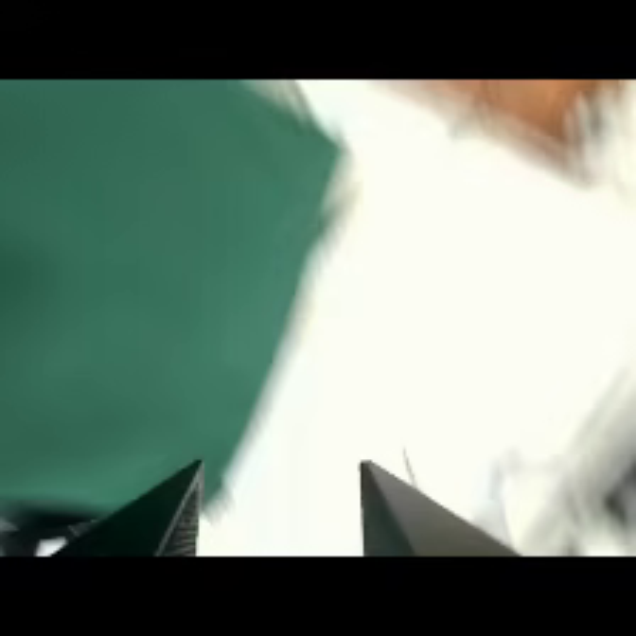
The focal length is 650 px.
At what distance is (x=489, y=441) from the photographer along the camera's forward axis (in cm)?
66.7

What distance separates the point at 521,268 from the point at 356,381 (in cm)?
16.9

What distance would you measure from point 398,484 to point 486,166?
1.028ft

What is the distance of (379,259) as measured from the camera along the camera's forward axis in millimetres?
417

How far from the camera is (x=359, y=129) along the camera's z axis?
0.345 metres

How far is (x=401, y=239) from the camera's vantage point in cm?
41.9

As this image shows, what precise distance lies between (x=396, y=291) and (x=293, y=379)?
0.093 metres

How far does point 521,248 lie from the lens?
510 millimetres

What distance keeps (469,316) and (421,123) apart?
0.199 meters

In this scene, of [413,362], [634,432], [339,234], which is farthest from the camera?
[634,432]

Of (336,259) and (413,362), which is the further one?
(413,362)

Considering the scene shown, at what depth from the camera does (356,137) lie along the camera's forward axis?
1.136 feet

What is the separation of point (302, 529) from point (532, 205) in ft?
1.066

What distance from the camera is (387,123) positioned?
354 mm

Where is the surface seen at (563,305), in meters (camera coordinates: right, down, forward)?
(0.265, -0.045, 0.601)

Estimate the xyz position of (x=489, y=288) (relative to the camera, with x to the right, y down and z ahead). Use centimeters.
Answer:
(17.0, -5.2, 51.8)

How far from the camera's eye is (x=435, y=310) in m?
0.493

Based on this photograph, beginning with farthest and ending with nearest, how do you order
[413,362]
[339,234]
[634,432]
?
1. [634,432]
2. [413,362]
3. [339,234]

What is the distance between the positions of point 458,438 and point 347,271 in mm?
290

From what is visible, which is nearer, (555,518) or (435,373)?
(435,373)

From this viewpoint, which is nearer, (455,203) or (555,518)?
(455,203)

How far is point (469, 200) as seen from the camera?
17.19 inches

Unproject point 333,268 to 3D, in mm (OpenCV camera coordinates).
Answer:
(35, -52, 396)
